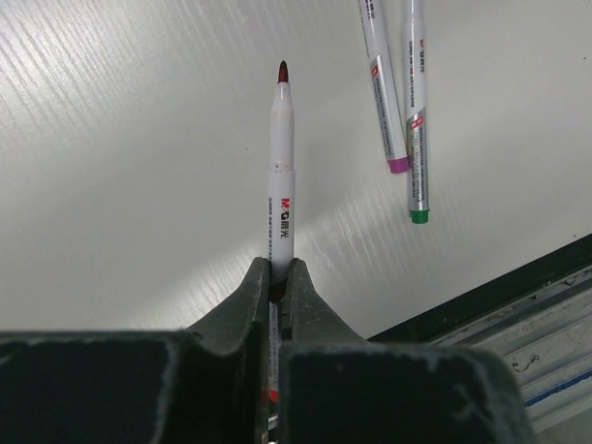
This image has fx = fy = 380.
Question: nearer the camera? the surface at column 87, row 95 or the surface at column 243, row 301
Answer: The surface at column 243, row 301

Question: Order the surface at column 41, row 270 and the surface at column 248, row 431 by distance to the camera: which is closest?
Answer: The surface at column 248, row 431

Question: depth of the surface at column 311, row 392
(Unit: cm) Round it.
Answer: Approximately 3 centimeters

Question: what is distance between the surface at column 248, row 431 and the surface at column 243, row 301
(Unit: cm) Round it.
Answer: Approximately 3 centimeters

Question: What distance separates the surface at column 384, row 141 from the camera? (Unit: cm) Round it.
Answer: Approximately 19 centimeters

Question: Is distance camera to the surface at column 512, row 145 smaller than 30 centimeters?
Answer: Yes

